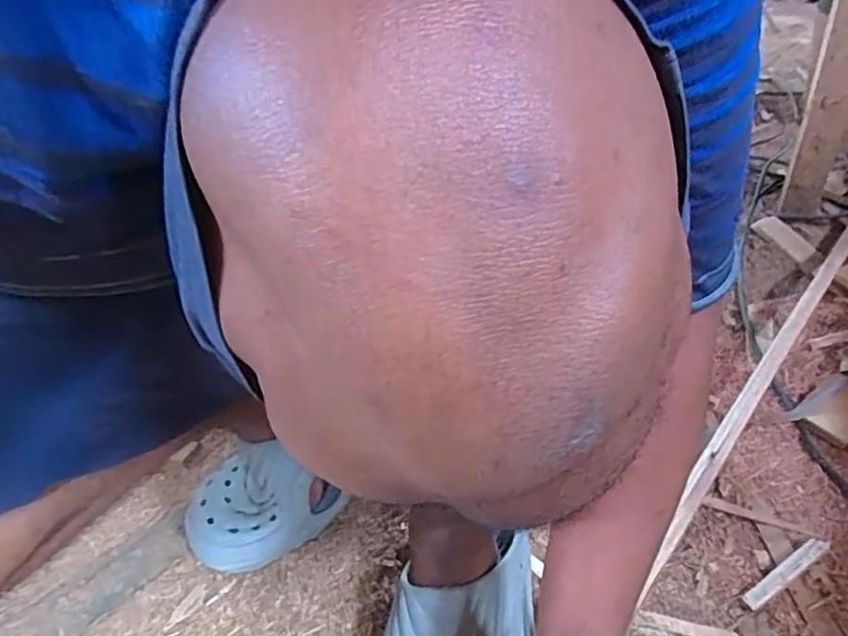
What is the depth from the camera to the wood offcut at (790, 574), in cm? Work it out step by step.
Opposite edges: (747, 607), (822, 541)
Physical size across the view ≈ 9.3 cm
Size in pixels = √((822 − 747)² + (607 − 541)²) = 100 px
Focal length ≈ 600 px
Depth = focal length × physical size ÷ size in pixels = 600 × 9.3 ÷ 100 = 55.8 cm
